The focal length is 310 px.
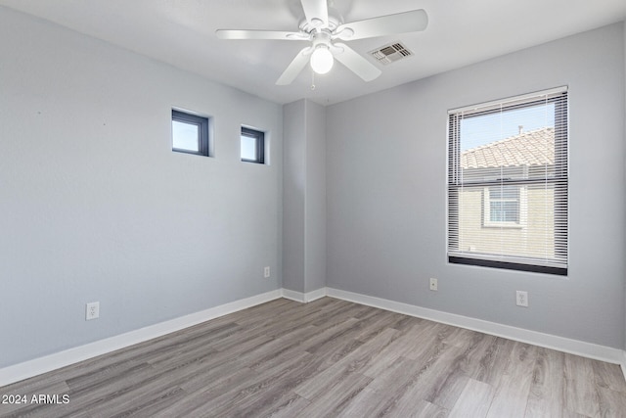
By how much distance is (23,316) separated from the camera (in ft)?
6.88

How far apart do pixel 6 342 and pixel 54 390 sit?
0.47 m

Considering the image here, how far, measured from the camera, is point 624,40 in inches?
87.4

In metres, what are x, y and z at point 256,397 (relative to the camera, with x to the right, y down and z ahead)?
(-0.34, 1.15, 1.89)

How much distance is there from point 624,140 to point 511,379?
1871 mm

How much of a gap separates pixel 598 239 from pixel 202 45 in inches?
135

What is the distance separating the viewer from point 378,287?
3.59 m

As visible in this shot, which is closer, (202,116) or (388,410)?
(388,410)

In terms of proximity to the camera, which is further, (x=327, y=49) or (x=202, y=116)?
(x=202, y=116)

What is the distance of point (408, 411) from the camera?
176 cm

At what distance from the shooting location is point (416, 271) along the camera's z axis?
129 inches

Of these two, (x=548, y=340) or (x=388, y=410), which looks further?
(x=548, y=340)

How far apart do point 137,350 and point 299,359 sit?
4.31 ft

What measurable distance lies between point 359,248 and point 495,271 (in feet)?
4.75

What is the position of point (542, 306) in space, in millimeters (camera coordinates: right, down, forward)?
(1896, 809, 2562)

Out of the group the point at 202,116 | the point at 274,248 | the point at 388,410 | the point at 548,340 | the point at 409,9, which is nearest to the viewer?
the point at 388,410

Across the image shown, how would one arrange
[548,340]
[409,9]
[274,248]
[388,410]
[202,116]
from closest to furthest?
[388,410] → [409,9] → [548,340] → [202,116] → [274,248]

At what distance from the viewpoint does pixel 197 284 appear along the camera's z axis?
3.09m

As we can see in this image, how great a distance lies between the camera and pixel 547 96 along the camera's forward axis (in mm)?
2576

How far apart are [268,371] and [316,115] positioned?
2.95 metres

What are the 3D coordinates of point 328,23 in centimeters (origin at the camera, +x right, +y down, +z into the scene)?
(9, -114, 190)

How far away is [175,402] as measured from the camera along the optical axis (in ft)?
6.03

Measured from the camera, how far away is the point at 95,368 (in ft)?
7.25
